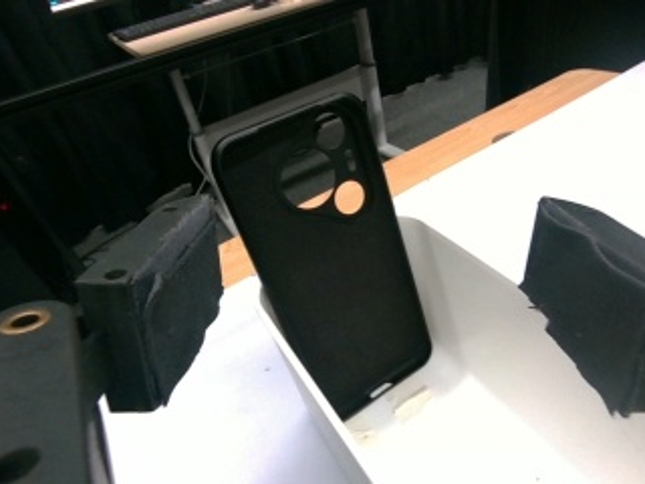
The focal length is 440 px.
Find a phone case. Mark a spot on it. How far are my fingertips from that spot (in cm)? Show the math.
Where the fingertips would meet: at (383, 250), depth: about 11.2 cm
Phone case: at (325, 245), depth: about 21.8 cm
Ahead = object depth - fingertip depth = 21.8 - 11.2 = 10.6 cm
Right of the fingertips: about -1.9 cm
Down from the fingertips: about -0.1 cm
Straight-line distance = sqrt(ahead^2 + right^2 + down^2) = sqrt(10.6^2 + (-1.9)^2 + (-0.1)^2) = 10.8 cm
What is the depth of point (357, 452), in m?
0.137
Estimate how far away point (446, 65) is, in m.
2.542
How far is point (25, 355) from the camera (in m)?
0.061
